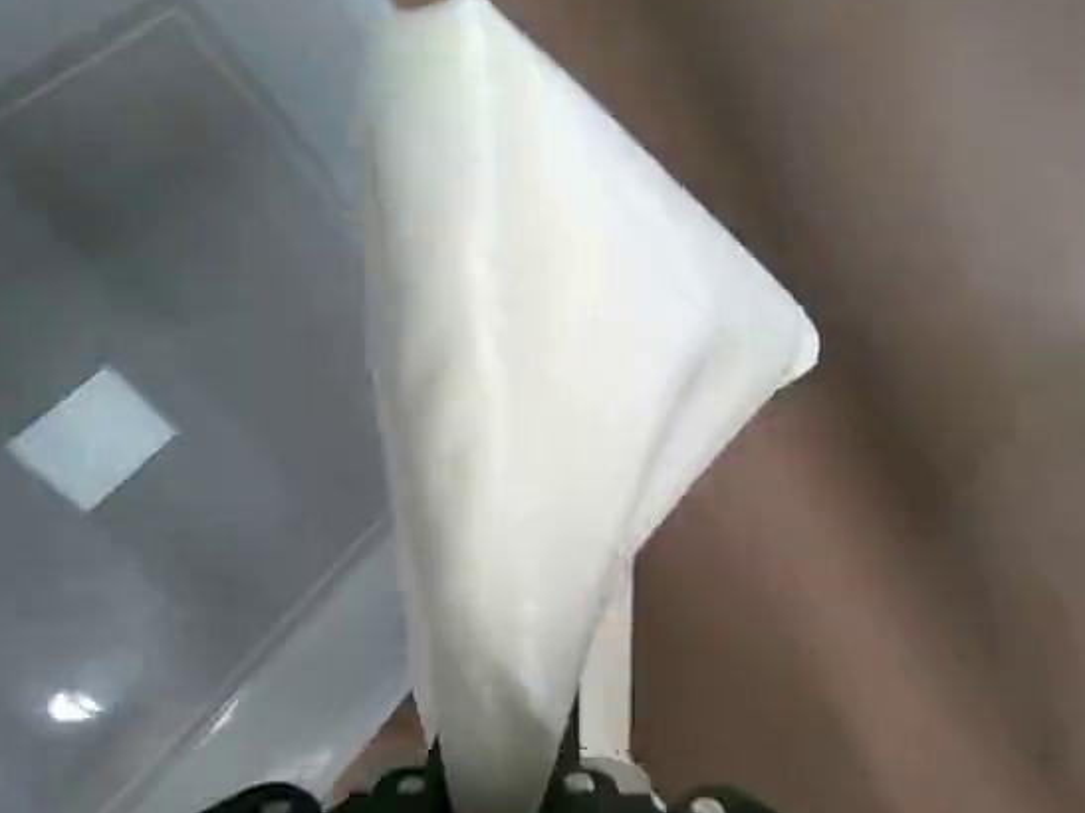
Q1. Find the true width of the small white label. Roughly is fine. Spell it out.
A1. forty-seven millimetres

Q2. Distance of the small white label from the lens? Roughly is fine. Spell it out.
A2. two hundred ninety-five millimetres

